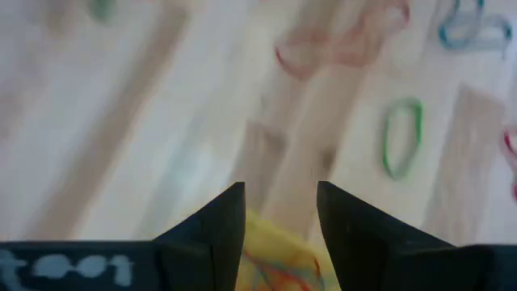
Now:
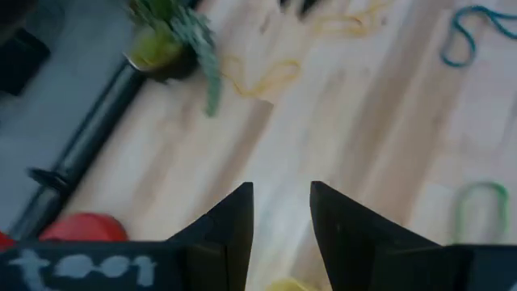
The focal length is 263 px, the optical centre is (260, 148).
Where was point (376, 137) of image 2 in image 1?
[311, 55]
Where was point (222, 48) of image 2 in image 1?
out of view
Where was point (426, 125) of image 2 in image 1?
[358, 46]
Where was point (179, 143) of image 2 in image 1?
[46, 52]
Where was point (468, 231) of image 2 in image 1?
[391, 150]
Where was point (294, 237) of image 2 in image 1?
[222, 167]
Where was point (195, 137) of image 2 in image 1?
[73, 44]
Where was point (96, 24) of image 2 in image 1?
out of view
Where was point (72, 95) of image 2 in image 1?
out of view
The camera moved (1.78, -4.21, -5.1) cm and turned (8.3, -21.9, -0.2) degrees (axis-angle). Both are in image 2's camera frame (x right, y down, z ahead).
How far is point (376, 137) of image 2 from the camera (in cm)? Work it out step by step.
In image 1: (311, 55)
Lens distortion: small
Corrected for the turn = (311, 55) rotated by (-8.3, 21.9, 0.2) degrees = (425, 85)
Shift in y = 85 − 137 = -52 px
Pixels from centre = 85 − 148 = -63 px
Depth = (focal length × move down − pixels from centre × move ahead) / shift = (263 × (-4.21) − (-63) × (-5.1)) / (-52) = (-1107.23 − 321.3) / (-52) = -1428.53 / (-52) = 27.5 cm
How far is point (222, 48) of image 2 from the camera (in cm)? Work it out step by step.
In image 1: out of view, so can't triangulate
Estimated depth ≈ 39.0 cm
